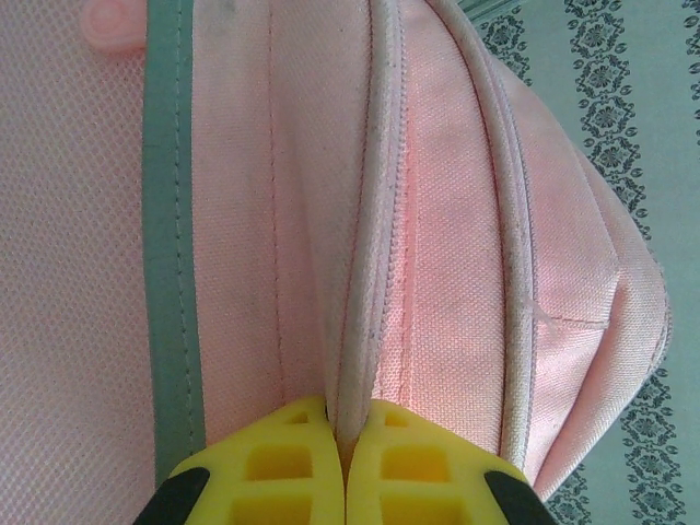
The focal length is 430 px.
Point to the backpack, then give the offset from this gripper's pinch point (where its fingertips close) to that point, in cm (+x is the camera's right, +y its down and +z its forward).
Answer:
(459, 219), offset (2.7, -4.6, 1.7)

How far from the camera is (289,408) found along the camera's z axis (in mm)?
83

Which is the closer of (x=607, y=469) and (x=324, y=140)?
(x=324, y=140)

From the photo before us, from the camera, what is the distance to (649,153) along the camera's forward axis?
0.615 m

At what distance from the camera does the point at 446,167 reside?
109 millimetres

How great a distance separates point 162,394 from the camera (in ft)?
0.305

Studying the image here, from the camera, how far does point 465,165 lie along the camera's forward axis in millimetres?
112

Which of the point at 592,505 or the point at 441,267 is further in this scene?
the point at 592,505

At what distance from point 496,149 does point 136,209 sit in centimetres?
9.1

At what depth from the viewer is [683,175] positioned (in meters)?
0.591

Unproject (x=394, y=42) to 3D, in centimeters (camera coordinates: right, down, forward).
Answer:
(1.0, -4.6, 8.9)

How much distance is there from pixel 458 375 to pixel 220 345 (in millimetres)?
59

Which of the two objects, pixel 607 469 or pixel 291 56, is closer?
pixel 291 56

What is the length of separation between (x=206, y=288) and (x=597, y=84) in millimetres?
746

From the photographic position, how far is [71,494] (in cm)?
9.8

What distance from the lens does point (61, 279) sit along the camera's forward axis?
0.100 m

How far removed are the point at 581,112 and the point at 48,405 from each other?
768 mm

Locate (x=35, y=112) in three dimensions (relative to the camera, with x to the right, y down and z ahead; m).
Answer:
(-0.071, -0.035, 0.097)
